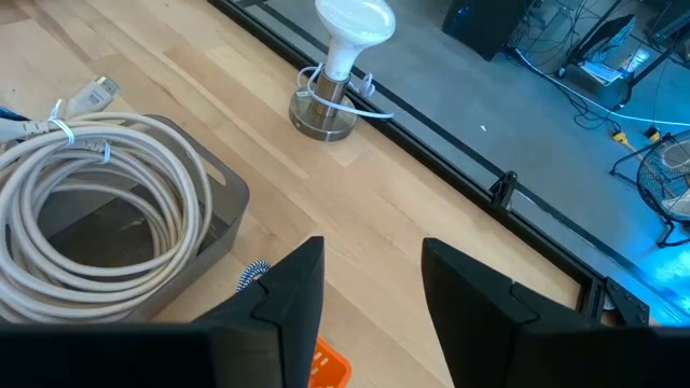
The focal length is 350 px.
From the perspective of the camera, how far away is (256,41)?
57.5 centimetres

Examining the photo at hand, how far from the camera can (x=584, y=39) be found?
9.122 feet

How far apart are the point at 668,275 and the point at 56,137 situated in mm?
2540

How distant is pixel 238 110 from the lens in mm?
480

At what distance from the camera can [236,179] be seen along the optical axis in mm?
347

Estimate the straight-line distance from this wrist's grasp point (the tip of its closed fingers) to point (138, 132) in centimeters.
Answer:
24.8

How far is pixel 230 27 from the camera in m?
0.578

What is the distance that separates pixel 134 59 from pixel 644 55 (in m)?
3.560

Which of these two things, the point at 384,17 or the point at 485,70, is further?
the point at 485,70

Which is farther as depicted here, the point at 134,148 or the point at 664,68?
the point at 664,68

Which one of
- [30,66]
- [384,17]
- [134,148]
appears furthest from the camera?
[30,66]

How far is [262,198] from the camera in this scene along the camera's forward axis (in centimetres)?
41.1

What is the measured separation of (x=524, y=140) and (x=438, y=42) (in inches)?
38.58

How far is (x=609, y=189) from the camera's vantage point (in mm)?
2129

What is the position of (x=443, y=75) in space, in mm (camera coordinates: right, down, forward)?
(667, -775, 2338)

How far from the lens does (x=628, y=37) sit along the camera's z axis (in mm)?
2735

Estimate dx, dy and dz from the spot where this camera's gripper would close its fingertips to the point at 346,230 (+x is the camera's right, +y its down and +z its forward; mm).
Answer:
(-7, 27, 310)

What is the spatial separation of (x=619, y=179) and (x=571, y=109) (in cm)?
63.7

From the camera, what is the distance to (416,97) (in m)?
2.105

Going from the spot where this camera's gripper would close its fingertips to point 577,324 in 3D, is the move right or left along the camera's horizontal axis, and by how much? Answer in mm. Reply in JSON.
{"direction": "right", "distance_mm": 29}

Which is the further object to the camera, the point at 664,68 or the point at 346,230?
the point at 664,68

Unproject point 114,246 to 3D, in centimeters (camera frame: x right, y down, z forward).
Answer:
(-21.9, 5.2, 33.3)

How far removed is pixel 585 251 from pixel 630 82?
5.892 ft

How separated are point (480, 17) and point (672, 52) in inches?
61.73

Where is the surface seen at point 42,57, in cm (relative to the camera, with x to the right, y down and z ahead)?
(-37.8, -16.9, 43.8)

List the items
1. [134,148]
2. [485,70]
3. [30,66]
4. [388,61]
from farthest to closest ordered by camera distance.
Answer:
[485,70] → [388,61] → [30,66] → [134,148]

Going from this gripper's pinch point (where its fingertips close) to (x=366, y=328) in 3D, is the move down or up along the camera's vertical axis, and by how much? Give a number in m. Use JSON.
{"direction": "down", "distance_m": 0.121}
